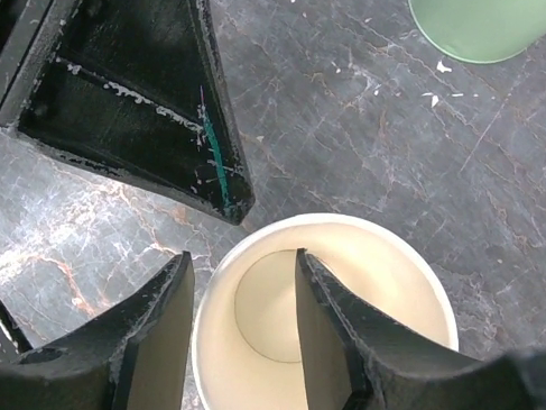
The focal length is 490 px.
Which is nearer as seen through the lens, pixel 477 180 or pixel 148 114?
pixel 148 114

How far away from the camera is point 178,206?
0.337 m

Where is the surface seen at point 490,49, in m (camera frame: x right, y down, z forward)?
(0.148, -0.106, 0.338)

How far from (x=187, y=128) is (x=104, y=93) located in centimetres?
2.6

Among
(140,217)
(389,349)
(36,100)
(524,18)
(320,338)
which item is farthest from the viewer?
(140,217)

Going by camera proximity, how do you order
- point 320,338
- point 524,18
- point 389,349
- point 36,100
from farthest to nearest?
point 524,18
point 36,100
point 320,338
point 389,349

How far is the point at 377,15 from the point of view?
35.6cm

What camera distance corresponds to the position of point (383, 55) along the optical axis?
35.4 centimetres

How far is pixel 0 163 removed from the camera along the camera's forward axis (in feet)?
1.086

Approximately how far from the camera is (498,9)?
0.292 metres

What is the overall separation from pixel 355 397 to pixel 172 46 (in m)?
0.106

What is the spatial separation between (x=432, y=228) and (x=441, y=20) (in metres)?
0.142

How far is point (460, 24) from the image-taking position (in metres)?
0.323

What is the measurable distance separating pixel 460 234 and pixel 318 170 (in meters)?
0.110

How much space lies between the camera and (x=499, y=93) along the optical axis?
35.8cm

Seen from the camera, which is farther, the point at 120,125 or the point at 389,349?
the point at 120,125

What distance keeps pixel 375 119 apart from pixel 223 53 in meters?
0.118

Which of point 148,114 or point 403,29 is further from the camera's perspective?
point 403,29

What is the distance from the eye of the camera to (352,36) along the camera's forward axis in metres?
0.354

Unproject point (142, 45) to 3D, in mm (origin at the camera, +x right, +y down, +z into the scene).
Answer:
(-36, -44, 132)

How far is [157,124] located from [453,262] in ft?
0.877

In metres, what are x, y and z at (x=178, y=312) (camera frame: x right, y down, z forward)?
(-0.023, 0.026, 0.114)

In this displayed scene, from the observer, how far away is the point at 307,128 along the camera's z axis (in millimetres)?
347
